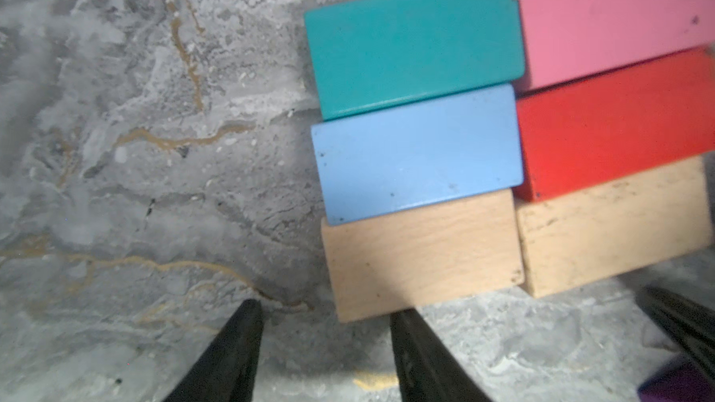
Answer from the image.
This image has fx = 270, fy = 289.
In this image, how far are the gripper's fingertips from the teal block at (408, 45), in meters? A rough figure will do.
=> Around 0.09 meters to the teal block at (408, 45).
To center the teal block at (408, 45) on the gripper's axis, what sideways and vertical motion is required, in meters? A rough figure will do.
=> Aligning the claw with the teal block at (408, 45) in the gripper frame takes 0.02 meters to the right and 0.08 meters up.
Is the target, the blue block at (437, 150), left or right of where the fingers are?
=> It's right for the blue block at (437, 150).
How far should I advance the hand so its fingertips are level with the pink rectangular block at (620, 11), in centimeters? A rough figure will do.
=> Around 2 centimeters to go.
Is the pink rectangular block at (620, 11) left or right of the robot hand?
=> My answer: right.
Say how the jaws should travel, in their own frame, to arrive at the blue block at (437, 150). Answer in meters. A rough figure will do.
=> In the end effector's own frame, reaching the blue block at (437, 150) takes a move of 0.03 meters to the right, 0.06 meters up and 0.01 meters forward.
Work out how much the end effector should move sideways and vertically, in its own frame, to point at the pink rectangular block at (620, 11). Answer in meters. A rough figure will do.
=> Shift 0.08 meters to the right and 0.09 meters up.
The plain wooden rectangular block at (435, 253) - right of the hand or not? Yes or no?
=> yes
